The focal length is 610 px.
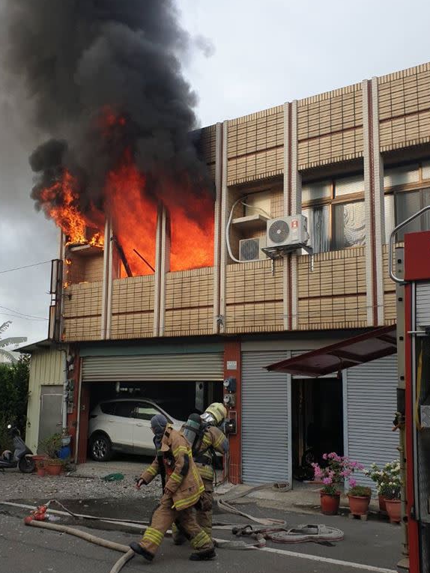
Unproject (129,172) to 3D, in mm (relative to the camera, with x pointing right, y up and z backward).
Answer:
(-1999, 2652, -14161)

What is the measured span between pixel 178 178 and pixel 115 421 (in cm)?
603

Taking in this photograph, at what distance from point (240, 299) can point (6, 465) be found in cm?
648

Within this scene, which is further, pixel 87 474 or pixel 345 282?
pixel 87 474

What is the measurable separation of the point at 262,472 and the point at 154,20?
37.0 ft

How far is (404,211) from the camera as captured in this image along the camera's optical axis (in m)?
11.5

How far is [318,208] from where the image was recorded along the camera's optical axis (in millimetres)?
12426

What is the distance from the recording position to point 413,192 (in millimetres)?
11432

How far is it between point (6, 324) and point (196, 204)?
11.1 meters

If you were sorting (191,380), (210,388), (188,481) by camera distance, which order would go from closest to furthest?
1. (188,481)
2. (191,380)
3. (210,388)

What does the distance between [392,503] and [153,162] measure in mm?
8138

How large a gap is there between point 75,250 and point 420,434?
1254cm

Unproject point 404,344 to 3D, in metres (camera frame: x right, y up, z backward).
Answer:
(1.20, -0.37, -3.96)

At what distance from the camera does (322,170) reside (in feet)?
40.1

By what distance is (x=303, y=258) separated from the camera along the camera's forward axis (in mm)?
11719

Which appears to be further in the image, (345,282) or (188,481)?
(345,282)

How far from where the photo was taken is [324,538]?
24.6 ft

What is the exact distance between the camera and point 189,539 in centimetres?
660

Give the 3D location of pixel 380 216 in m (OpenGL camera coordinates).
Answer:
(2.98, 1.26, -11.15)

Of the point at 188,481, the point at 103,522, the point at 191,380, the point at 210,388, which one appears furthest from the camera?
the point at 210,388

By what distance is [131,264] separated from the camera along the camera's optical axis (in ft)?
49.2

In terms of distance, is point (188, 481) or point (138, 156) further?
point (138, 156)

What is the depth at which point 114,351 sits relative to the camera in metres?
14.5
